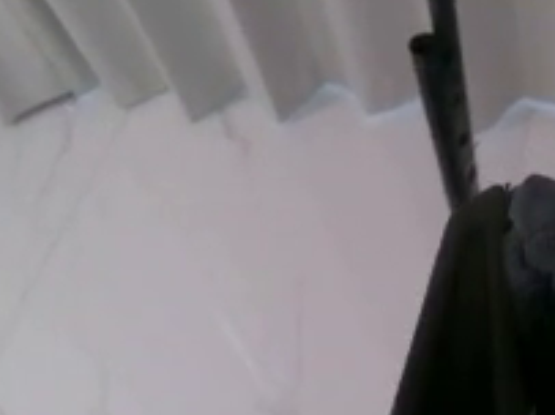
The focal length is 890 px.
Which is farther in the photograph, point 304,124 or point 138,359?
point 304,124

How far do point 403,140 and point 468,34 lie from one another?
265 mm

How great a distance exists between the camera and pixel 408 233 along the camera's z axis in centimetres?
149.0

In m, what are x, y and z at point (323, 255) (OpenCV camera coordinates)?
(0.084, 0.082, 1.511)

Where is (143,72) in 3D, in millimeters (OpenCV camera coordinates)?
(-246, -259, 1790)

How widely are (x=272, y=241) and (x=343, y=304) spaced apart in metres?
0.190

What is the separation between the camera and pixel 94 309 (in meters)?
1.573

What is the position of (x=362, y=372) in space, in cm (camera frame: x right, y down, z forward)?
(13.3, 25.6, 135.8)

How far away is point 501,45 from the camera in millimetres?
1454

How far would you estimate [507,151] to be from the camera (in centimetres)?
153.3

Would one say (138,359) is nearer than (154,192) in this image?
Yes

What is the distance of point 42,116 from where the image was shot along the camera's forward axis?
1896mm

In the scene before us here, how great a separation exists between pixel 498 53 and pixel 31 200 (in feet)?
2.984

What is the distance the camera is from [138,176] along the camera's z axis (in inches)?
68.09

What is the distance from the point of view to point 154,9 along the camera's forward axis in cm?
160.1

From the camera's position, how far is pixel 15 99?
189.1cm

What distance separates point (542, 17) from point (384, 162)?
1.259 ft

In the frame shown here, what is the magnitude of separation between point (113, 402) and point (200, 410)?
5.78 inches

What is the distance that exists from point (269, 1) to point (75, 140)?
1.695 feet

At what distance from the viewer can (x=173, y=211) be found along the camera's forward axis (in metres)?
1.657
